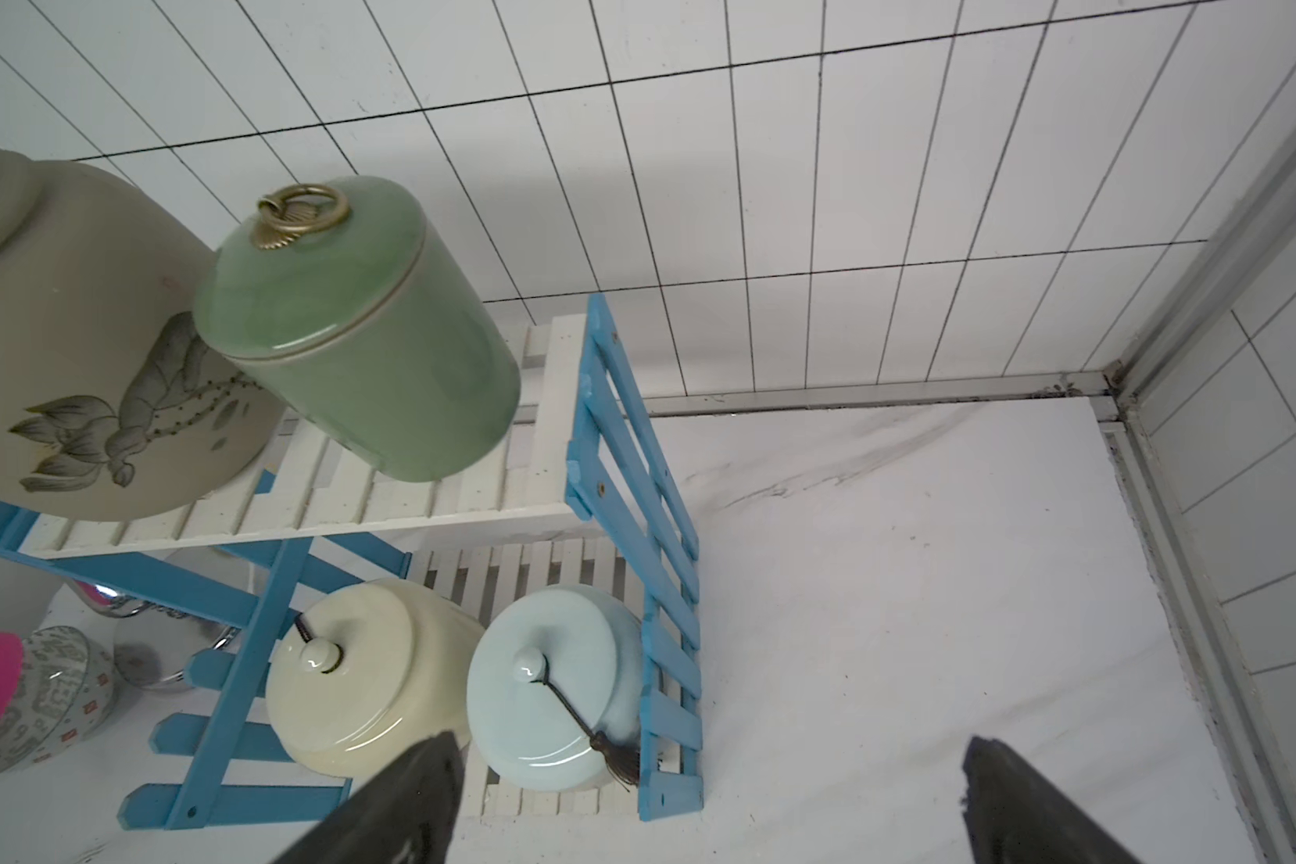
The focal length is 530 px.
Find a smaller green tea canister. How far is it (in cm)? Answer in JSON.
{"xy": [336, 304], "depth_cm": 16.2}
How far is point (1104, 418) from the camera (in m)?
0.528
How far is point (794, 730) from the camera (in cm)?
41.8
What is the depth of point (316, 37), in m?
0.330
